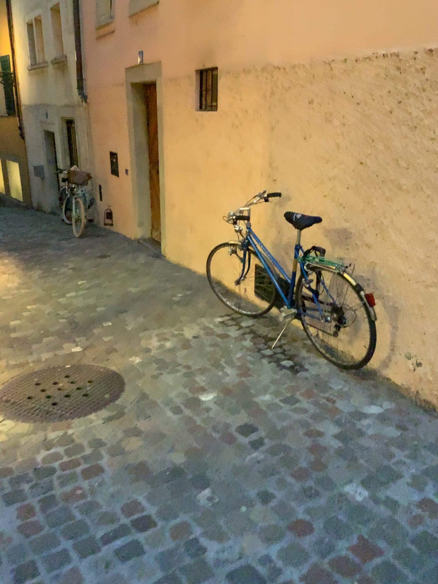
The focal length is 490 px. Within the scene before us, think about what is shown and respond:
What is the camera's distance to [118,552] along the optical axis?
163 centimetres

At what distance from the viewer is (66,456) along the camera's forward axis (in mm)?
2150

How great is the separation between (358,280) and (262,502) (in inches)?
61.8

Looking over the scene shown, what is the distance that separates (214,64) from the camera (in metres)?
4.34

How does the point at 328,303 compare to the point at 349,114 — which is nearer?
the point at 349,114

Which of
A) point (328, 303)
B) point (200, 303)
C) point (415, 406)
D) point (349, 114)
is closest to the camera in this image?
point (415, 406)

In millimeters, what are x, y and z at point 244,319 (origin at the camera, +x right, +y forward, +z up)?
(210, 3920, -272)

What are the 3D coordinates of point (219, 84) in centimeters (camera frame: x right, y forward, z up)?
(1, 428, 177)

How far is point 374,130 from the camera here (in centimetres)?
268

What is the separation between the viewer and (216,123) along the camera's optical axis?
4.41 meters

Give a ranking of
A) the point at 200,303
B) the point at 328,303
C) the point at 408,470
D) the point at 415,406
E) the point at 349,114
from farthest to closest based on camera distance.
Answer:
the point at 200,303 → the point at 328,303 → the point at 349,114 → the point at 415,406 → the point at 408,470

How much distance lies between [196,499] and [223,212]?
9.89ft

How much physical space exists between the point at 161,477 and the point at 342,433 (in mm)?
900

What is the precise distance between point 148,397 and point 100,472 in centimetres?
71

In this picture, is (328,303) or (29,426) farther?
(328,303)

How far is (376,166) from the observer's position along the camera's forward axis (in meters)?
2.70

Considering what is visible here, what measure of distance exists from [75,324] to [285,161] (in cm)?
205

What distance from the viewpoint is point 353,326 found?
303 cm

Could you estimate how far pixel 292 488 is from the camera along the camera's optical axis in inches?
77.3

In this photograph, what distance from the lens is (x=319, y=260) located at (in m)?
2.89

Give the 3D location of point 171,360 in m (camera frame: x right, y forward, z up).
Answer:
(-0.31, 3.21, -0.49)

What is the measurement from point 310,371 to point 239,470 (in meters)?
1.09
